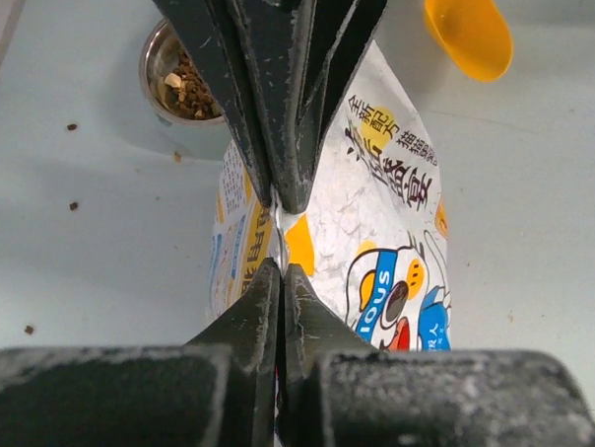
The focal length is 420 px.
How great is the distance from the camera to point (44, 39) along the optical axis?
497 mm

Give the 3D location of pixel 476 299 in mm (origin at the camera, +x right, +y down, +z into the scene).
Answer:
(164, 69, 390)

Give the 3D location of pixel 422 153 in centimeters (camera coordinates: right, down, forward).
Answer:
(7.3, -4.1, 25.0)

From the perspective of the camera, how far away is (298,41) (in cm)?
9.6

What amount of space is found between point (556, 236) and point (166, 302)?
37.7cm

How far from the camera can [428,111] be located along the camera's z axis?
425 mm

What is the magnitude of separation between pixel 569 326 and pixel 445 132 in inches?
8.19

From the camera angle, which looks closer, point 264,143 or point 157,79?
point 264,143

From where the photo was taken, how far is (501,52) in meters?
0.376

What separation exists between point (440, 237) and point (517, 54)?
0.263 metres

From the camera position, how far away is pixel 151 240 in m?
0.437

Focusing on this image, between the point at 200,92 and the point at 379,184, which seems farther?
the point at 200,92

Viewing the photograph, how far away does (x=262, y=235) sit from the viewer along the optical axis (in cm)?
16.1

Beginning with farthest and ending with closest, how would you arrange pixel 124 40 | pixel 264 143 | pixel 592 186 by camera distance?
pixel 124 40 → pixel 592 186 → pixel 264 143

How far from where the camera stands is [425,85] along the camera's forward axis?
43.0 cm

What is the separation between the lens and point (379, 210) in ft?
0.675

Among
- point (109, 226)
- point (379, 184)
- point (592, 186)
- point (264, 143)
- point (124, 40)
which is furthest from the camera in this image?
point (124, 40)

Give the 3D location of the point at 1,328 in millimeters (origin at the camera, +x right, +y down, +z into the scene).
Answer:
(-315, 111, 441)

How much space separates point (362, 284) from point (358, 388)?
0.159 m

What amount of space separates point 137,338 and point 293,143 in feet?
1.198

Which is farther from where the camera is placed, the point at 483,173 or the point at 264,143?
the point at 483,173

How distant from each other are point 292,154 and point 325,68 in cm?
2.7

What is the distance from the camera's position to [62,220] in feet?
1.488
